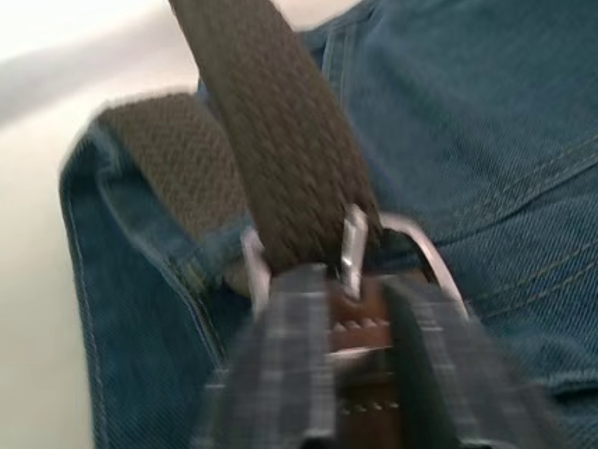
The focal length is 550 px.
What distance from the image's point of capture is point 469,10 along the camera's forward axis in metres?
0.250

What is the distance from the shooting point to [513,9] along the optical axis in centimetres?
23.9

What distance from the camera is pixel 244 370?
0.068 m

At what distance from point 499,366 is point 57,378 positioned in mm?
133

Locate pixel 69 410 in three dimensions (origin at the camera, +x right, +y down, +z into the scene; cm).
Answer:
(-6.3, 5.1, 15.0)

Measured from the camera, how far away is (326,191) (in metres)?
0.109

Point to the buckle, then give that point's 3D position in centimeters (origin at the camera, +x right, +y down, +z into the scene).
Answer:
(353,254), at (1.0, 0.6, 10.2)

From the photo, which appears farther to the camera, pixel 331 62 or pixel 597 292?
pixel 331 62

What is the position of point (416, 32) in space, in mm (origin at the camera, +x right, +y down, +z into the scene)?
(54, -89, 251)

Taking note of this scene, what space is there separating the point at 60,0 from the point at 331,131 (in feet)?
1.017

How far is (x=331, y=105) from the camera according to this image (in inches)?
4.60

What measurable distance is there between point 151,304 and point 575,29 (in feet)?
0.650

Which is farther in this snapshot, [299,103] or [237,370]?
[299,103]

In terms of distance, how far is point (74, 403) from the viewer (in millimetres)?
151

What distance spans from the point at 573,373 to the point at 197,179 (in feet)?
0.369

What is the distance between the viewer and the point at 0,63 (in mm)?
297

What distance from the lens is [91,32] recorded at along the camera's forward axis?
310 mm

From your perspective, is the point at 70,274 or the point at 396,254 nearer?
the point at 396,254
